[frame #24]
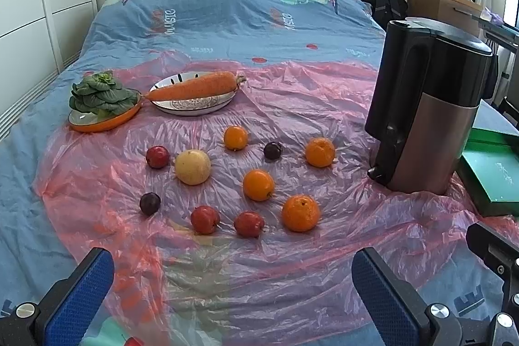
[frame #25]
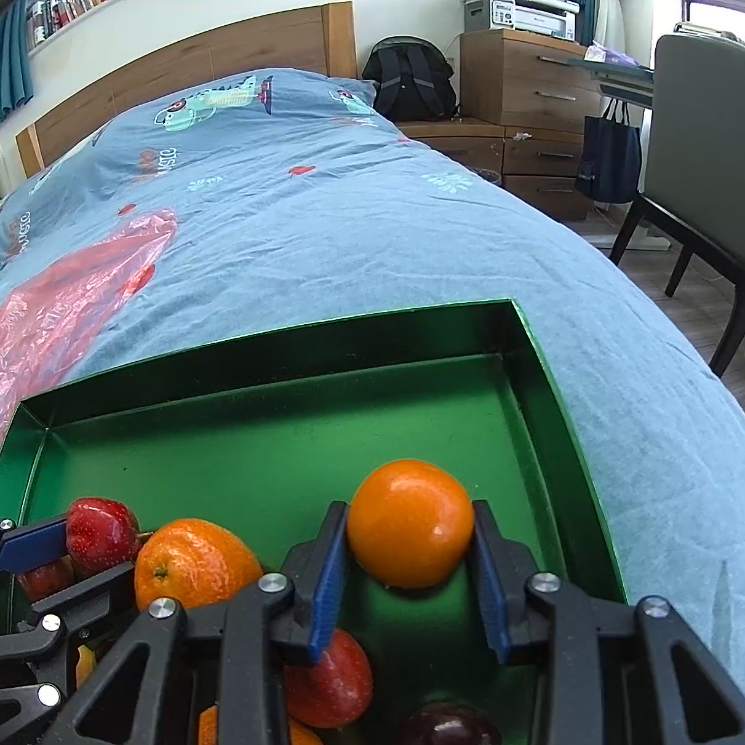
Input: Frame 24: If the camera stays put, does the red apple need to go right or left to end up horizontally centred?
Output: right
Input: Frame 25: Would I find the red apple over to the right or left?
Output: left
